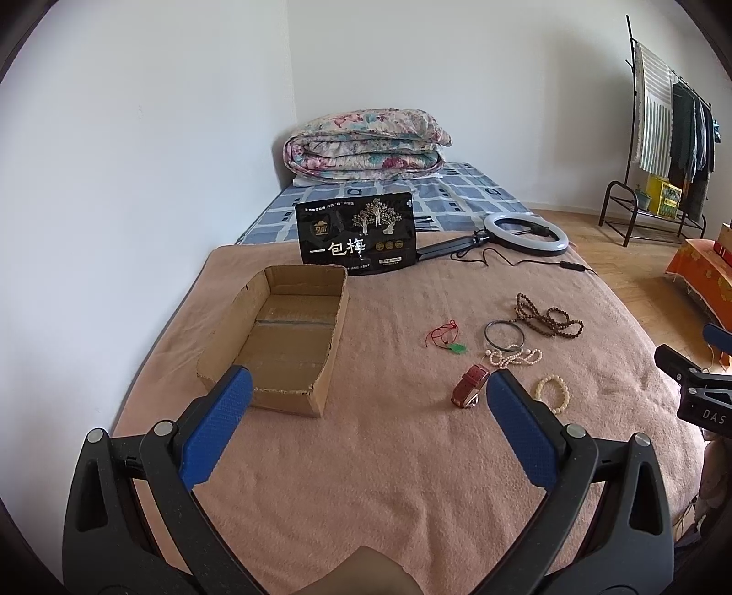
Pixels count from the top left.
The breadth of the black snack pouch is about 16 centimeters.
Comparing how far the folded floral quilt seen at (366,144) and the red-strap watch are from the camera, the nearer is the red-strap watch.
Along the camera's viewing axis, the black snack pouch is 55 centimeters out.
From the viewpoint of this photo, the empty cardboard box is 43 centimeters away.
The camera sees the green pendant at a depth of 42 centimeters.
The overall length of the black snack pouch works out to 24 centimeters.
